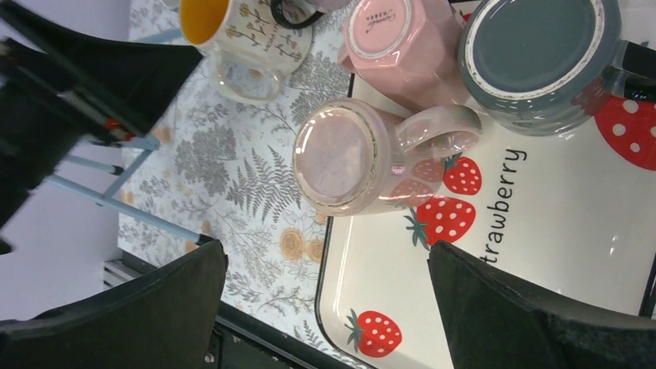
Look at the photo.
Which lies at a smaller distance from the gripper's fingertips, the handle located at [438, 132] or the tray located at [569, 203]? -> the handle
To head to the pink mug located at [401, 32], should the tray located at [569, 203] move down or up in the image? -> up
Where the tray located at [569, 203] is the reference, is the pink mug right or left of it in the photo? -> left
